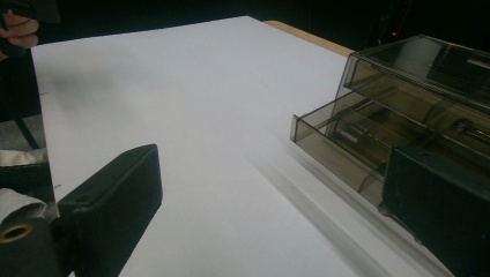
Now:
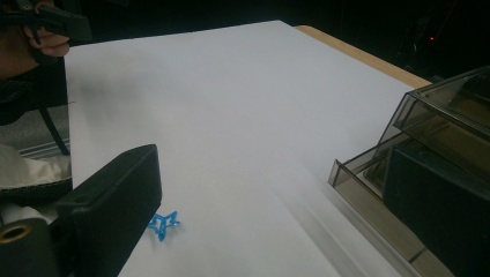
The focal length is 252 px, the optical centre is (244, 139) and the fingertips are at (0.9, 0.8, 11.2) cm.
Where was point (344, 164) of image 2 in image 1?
[302, 117]
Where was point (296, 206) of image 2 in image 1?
[264, 165]
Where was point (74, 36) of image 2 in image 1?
[42, 17]
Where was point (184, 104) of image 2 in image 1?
[158, 90]
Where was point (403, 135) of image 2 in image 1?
[354, 93]
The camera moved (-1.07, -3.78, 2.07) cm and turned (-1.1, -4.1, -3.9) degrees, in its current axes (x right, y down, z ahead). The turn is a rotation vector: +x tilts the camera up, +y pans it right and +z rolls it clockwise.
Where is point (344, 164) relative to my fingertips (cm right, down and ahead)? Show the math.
Match in image 1: (302, 117)
Lens distortion: small
Corrected for the turn = (302, 117) rotated by (1.1, 4.1, 3.9) degrees = (323, 116)
Disparity in y = 116 − 164 = -48 px
Pixels from centre = 116 − 139 = -23 px
Depth = (focal length × move down − pixels from centre × move ahead) / disparity = (252 × (-3.78) − (-23) × 2.07) / (-48) = (-952.56 − (-47.61)) / (-48) = -904.95 / (-48) = 18.9 cm
Right of the camera = (x − centre x) × depth / focal length = (344 − 244) × 18.9 / 252 = 7.5 cm
Down from the camera = (y − centre y) × depth / focal length = (164 − 139) × 18.9 / 252 = 1.9 cm
From the fingertips = (right, down, depth) − fingertips = (7.5, 1.9, 18.9) − (0.9, 0.8, 11.2) = (6.6, 1.1, 7.7) cm
If I closed now, would that point be between the fingertips? no
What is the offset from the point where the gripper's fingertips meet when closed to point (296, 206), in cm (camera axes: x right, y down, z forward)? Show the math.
Match in image 1: (264, 165)
Lens distortion: small
Corrected for the turn = (264, 165) rotated by (1.1, 4.1, 3.9) degrees = (281, 162)
Disparity in y = 162 − 206 = -44 px
Pixels from centre = 162 − 139 = 23 px
Depth = (focal length × move down − pixels from centre × move ahead) / disparity = (252 × (-3.78) − 23 × 2.07) / (-44) = (-952.56 − 47.61) / (-44) = -1000.17 / (-44) = 22.7 cm
Right of the camera = (x − centre x) × depth / focal length = (296 − 244) × 22.7 / 252 = 4.7 cm
Down from the camera = (y − centre y) × depth / focal length = (206 − 139) × 22.7 / 252 = 6.0 cm
From the fingertips = (right, down, depth) − fingertips = (4.7, 6.0, 22.7) − (0.9, 0.8, 11.2) = (3.8, 5.2, 11.5) cm
If I closed now, would that point be between the fingertips? no
